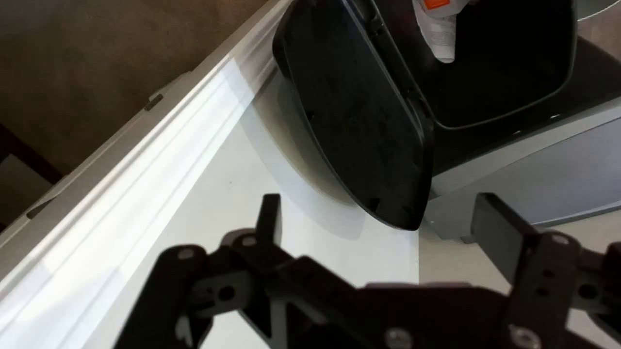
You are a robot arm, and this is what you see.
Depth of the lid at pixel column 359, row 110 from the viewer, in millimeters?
That's 608 millimeters.
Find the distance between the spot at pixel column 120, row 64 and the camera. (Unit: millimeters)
1495 millimeters, roughly.
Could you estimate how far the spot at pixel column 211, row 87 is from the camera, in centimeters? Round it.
Approximately 44 centimeters.
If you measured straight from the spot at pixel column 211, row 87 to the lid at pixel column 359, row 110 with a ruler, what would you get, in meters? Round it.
That's roughly 0.27 meters.
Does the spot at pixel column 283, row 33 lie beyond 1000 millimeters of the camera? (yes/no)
no
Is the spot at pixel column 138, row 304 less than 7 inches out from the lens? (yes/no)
yes
